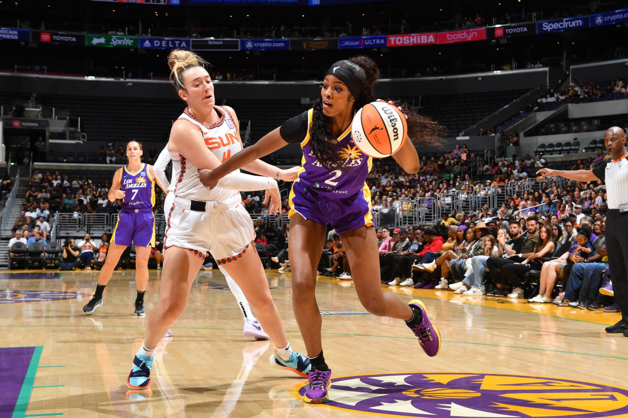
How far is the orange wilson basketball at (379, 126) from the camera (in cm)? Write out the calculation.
Opposite edges: (379, 101), (379, 158)
Real span: about 29.6 cm
Span in pixels = 158 - 101 = 57 px
Focal length: about 600 px
Depth = focal length * real span / span in pixels = 600 * 29.6 / 57 = 311.6 cm
